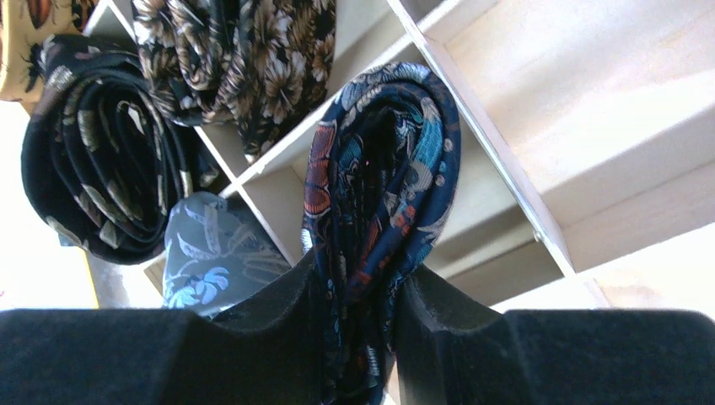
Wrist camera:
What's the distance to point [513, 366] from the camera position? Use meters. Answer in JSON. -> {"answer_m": 0.035}
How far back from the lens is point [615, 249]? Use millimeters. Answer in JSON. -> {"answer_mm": 136}
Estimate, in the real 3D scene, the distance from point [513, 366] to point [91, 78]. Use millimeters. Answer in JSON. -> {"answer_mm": 209}
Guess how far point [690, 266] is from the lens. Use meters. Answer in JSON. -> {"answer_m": 0.163}
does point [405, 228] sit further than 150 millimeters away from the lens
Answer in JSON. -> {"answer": false}
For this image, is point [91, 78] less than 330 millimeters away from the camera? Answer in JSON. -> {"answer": true}
